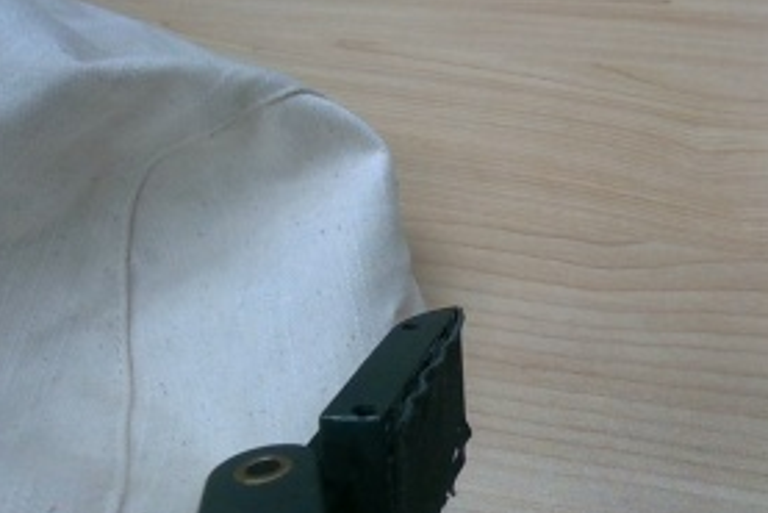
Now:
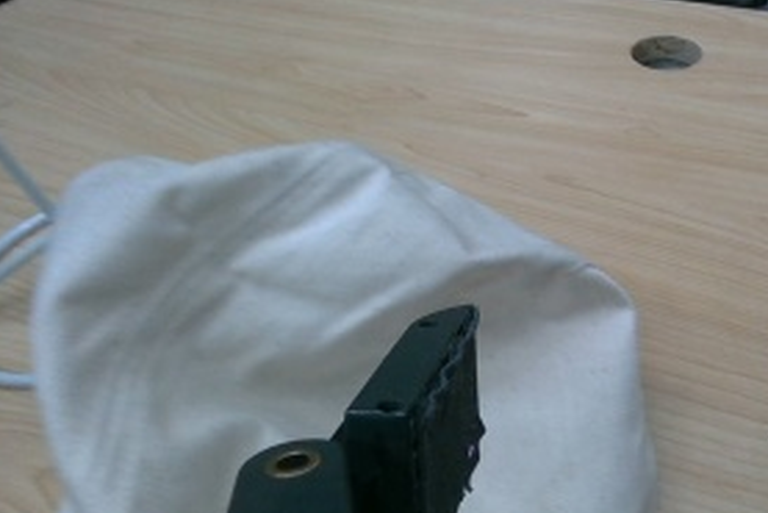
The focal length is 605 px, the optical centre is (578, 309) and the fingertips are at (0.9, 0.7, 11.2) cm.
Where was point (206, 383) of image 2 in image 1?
out of view
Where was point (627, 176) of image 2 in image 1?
[436, 33]
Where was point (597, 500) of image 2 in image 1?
[316, 394]
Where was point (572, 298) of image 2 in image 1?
[295, 141]
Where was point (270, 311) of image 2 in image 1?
out of view
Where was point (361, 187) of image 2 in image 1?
out of view
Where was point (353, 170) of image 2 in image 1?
out of view
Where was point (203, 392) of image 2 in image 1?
out of view
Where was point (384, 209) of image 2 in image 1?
out of view
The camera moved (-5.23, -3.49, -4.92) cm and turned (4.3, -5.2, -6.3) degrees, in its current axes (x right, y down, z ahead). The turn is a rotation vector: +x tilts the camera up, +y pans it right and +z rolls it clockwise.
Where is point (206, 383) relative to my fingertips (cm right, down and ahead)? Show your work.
In image 1: out of view, so can't triangulate
Estimated depth ~ 17.0 cm
Right of the camera = (x - centre x) * depth / focal length = (206 - 578) * 17.0 / 605 = -10.5 cm
Down from the camera = (y - centre y) * depth / focal length = (383 - 309) * 17.0 / 605 = 2.1 cm
Offset = (right, down, depth) - fingertips = (-10.5, 2.1, 17.0) - (0.9, 0.7, 11.2) = (-11.4, 1.4, 5.8) cm
Would closing now pinch that exact spot? no
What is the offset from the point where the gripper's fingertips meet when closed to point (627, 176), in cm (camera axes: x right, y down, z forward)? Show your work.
In image 1: (436, 33)
Lens distortion: small
Corrected for the turn = (436, 33) rotated by (-4.3, 5.2, 6.3) degrees = (523, 79)
Shift in x = 523 - 627 = -104 px
Pixels from centre = 523 - 578 = -55 px
Depth = (focal length * move right - pixels from centre * move ahead) / shift = (605 * (-5.23) - (-55) * (-4.92)) / (-104) = (-3164.15 - 270.6) / (-104) = -3434.75 / (-104) = 33.0 cm
Right of the camera = (x - centre x) * depth / focal length = (627 - 578) * 33.0 / 605 = 2.7 cm
Down from the camera = (y - centre y) * depth / focal length = (176 - 309) * 33.0 / 605 = -7.3 cm
Offset = (right, down, depth) - fingertips = (2.7, -7.3, 33.0) - (0.9, 0.7, 11.2) = (1.8, -8.0, 21.8) cm
Would closing now pinch that exact spot? no
